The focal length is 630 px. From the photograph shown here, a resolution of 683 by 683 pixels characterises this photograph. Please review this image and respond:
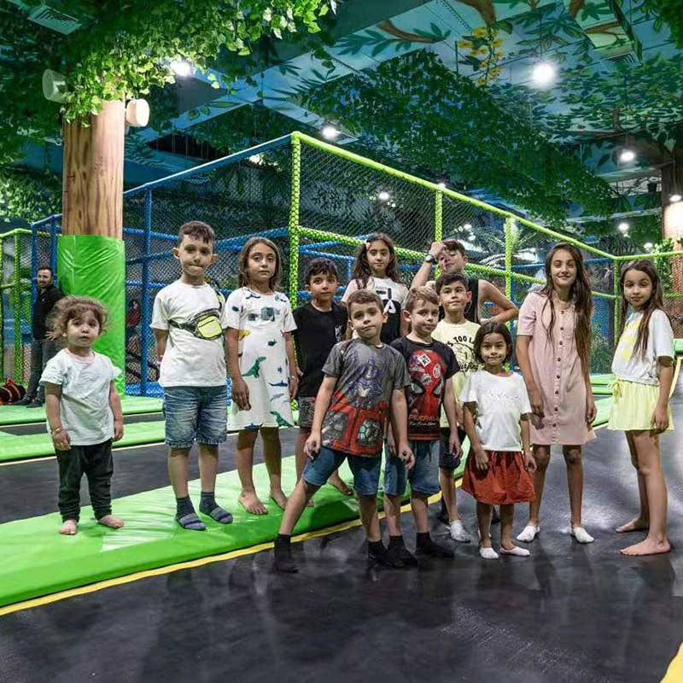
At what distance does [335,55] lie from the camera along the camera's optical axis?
832 cm

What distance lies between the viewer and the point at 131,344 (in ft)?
35.6

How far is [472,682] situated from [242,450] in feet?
5.68

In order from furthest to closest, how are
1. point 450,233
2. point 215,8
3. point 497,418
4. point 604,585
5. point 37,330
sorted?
point 450,233 > point 37,330 > point 215,8 > point 497,418 > point 604,585

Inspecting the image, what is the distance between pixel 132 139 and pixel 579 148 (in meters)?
9.62

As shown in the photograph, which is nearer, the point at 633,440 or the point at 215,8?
the point at 633,440

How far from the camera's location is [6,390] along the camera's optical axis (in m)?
7.51

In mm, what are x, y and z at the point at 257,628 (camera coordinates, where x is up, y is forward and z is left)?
(-850, 1878, 249)

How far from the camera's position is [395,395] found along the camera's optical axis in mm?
2539

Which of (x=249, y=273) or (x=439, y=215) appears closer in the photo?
(x=249, y=273)

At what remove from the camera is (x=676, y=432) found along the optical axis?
535cm

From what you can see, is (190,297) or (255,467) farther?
(255,467)

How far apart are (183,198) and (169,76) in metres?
8.20

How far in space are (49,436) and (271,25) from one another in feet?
12.1

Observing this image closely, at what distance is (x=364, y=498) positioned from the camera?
2512 millimetres

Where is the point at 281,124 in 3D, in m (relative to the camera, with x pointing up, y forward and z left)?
(3.95, 11.53, 1.09)

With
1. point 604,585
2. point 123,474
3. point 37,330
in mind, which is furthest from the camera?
point 37,330

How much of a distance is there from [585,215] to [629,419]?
15460 mm

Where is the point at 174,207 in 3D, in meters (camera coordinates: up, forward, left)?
(2.93, 13.80, 3.63)

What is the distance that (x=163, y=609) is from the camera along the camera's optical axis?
6.64 ft

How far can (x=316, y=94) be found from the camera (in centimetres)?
982

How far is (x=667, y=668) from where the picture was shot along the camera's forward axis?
1.65 m

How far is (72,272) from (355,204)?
9423 millimetres
